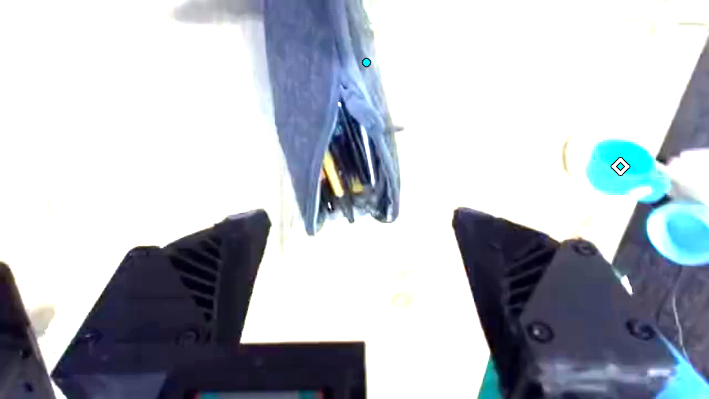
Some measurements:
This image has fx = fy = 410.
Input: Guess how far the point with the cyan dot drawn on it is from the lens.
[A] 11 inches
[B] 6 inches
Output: A
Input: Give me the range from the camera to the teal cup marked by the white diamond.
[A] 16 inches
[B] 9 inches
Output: A
